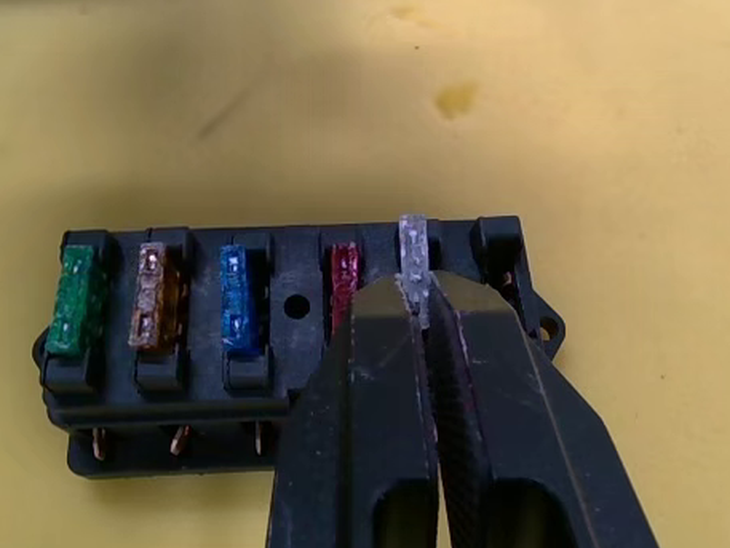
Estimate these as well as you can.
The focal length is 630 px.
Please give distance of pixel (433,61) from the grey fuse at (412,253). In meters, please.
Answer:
Around 0.088 m
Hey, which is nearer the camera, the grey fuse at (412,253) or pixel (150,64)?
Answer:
The grey fuse at (412,253)
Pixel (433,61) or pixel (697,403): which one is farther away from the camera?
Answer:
Pixel (433,61)
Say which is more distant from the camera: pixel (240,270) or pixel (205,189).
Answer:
Pixel (205,189)
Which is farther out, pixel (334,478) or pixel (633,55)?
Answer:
Pixel (633,55)
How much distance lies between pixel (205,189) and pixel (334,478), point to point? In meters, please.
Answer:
Around 0.109 m
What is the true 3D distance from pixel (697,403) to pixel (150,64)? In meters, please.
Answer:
Around 0.161 m
